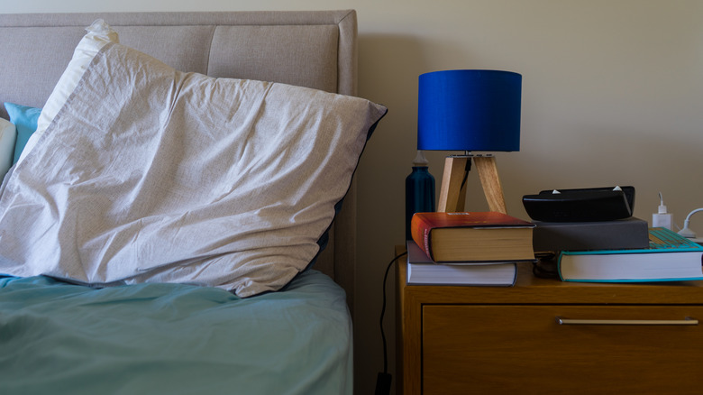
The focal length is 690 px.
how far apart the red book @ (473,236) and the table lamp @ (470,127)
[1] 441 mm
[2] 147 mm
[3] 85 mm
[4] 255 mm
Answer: 4
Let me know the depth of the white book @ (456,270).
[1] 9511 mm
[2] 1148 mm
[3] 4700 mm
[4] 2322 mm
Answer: 2
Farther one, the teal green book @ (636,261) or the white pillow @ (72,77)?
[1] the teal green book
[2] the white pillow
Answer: 2
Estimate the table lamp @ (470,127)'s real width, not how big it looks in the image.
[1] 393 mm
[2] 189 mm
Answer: 2
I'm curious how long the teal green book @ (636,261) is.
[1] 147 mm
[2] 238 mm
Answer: 2
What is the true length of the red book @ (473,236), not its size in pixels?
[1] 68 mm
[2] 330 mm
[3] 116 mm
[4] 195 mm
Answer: 4
